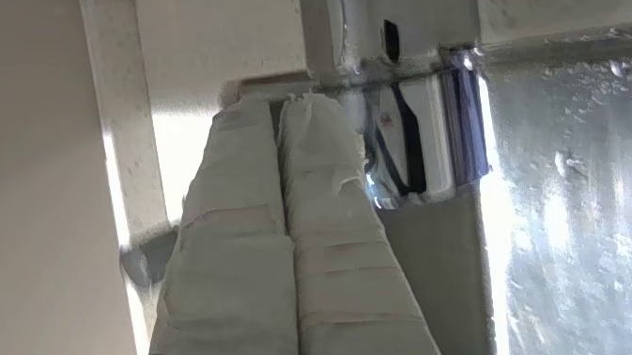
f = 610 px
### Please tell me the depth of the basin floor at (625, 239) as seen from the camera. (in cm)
42.0

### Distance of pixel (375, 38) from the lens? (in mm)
150

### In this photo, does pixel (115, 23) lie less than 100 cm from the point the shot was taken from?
yes

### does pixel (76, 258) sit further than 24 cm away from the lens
yes

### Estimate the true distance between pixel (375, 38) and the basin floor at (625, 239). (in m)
0.331

